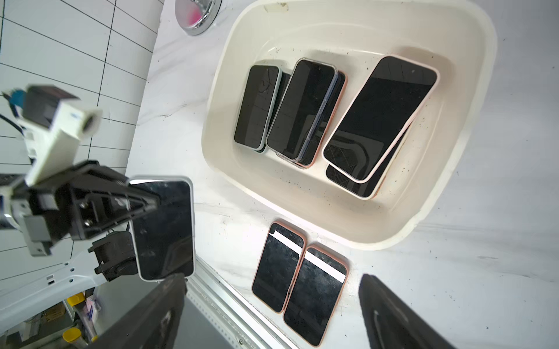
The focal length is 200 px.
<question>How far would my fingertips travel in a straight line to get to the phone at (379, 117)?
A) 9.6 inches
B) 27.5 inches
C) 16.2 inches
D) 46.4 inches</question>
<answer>A)</answer>
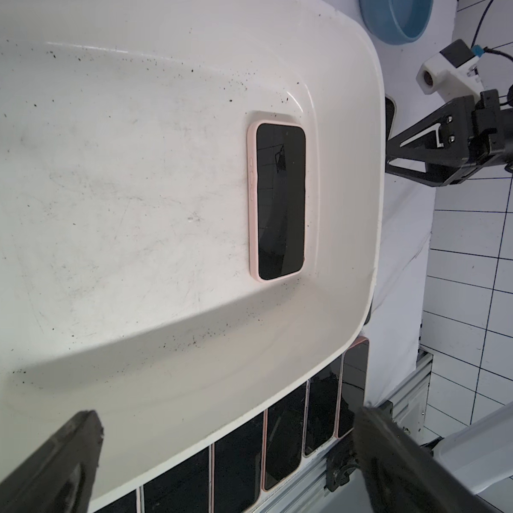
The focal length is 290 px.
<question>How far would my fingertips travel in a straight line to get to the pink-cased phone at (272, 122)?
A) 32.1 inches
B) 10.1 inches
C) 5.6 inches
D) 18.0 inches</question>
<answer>B)</answer>
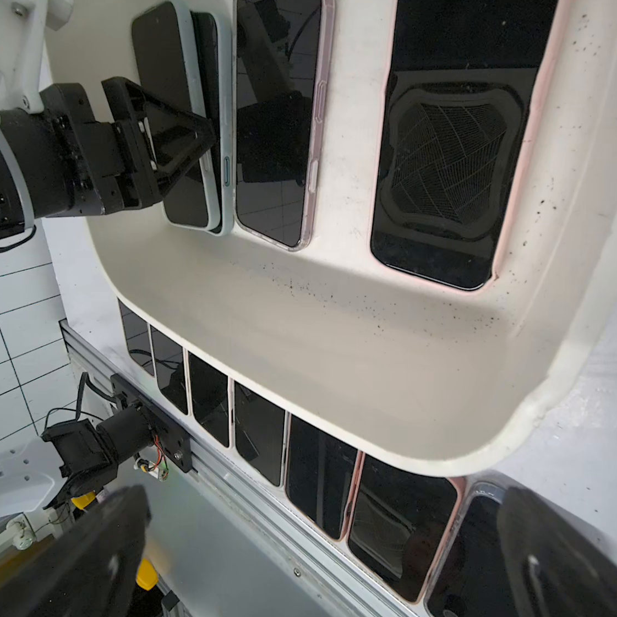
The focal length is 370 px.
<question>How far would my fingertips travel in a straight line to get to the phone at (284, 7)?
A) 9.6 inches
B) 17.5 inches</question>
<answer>A)</answer>
